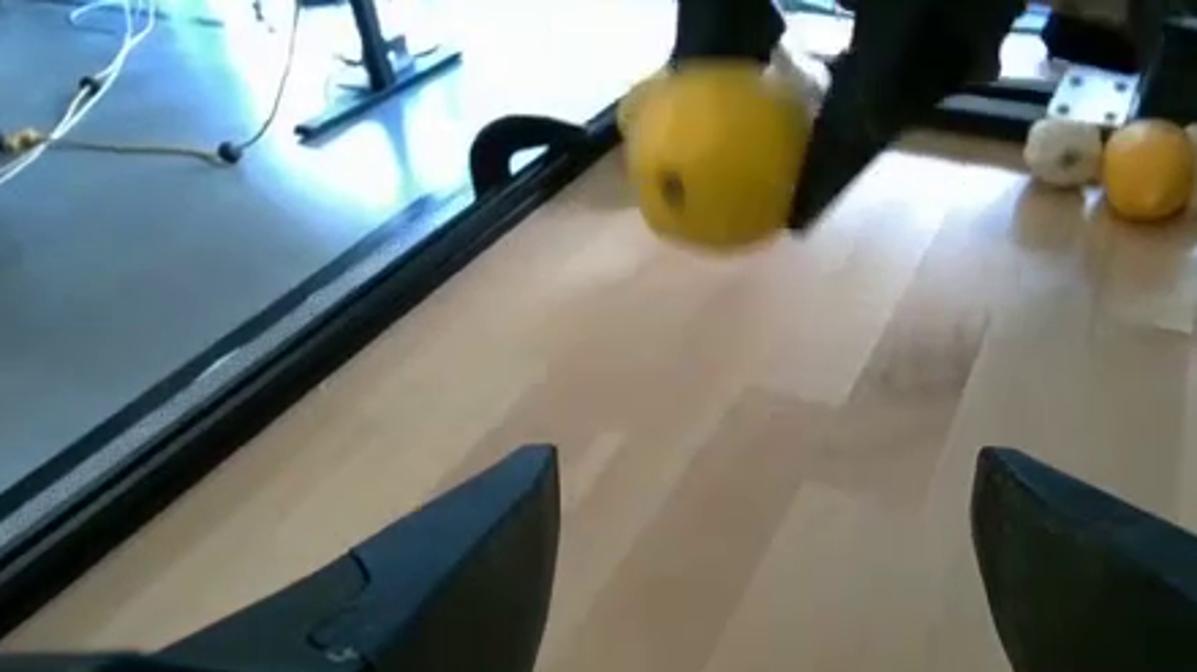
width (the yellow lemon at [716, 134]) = 46 mm
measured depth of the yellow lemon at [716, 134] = 217 mm
